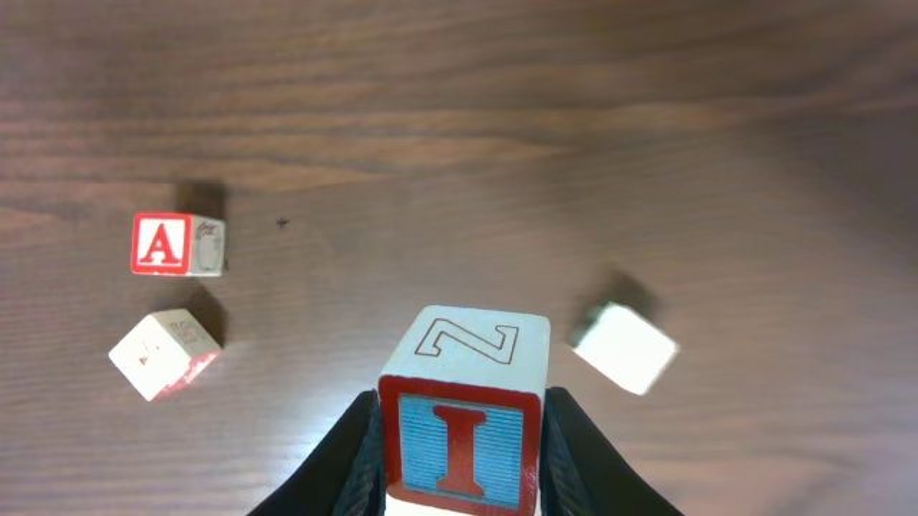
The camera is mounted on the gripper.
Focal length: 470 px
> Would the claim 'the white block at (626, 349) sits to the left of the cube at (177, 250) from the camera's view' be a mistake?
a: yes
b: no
a
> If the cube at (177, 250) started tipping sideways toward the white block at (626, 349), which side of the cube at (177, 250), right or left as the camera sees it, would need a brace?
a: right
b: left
a
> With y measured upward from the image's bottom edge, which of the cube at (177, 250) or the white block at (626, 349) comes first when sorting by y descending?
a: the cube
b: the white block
a
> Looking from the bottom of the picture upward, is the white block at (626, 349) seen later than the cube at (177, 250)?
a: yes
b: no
b
